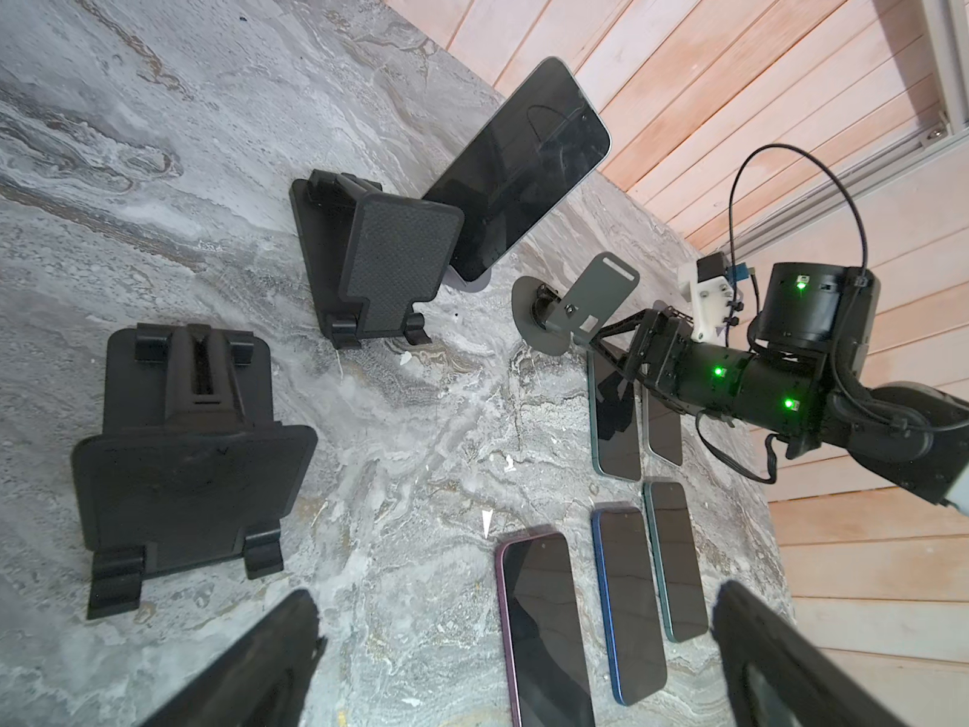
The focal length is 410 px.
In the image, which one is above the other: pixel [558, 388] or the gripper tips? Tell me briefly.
Pixel [558, 388] appears above the gripper tips in the image.

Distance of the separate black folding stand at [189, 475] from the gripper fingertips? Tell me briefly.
It's 0.129 m.

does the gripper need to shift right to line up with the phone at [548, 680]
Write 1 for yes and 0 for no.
1

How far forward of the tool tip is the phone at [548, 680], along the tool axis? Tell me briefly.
0.113 m.

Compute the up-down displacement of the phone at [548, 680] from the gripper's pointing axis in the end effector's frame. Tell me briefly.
Moving 0.235 m down aligns it.

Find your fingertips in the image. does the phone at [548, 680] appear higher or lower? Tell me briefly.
In the image, the phone at [548, 680] appears lower than the fingertips.

